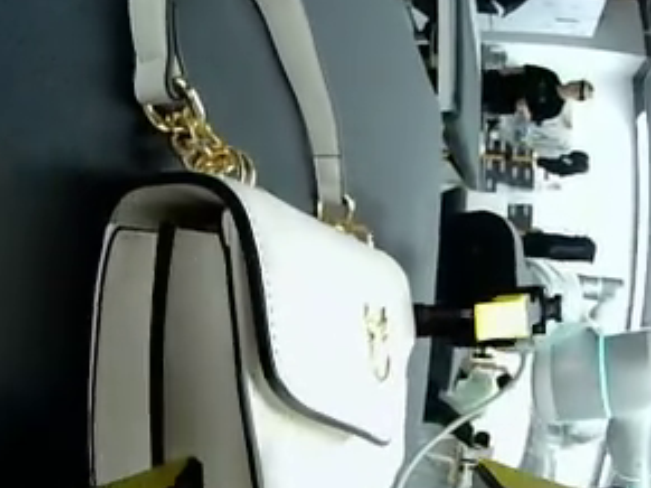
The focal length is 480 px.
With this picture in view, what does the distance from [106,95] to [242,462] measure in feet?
0.363

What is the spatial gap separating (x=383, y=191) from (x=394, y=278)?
0.720 feet

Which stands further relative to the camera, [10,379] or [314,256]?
[314,256]

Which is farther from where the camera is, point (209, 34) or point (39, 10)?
point (209, 34)

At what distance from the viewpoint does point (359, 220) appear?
15.04 inches

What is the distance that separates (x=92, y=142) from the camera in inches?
4.90

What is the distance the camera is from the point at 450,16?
1.501m

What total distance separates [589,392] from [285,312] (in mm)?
474

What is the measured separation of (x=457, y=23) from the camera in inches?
59.09

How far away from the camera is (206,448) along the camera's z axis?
10.6 centimetres

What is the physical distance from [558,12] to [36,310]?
522.6cm

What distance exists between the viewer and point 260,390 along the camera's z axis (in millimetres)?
104

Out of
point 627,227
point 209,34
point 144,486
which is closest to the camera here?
point 144,486

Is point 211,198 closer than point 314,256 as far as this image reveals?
Yes

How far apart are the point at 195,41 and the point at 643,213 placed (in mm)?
5157

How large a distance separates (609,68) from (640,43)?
0.495 m

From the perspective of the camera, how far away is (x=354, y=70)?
0.356m

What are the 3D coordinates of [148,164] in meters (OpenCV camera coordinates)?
(-0.059, -0.028, 0.149)

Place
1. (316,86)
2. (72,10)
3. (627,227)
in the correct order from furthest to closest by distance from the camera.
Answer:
(627,227) → (316,86) → (72,10)

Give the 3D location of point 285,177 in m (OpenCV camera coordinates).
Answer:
(-0.021, -0.035, 0.249)

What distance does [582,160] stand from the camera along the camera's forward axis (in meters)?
4.171

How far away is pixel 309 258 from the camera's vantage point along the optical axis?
0.137 m

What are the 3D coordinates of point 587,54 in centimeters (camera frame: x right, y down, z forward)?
(281.2, -216.0, 433.5)
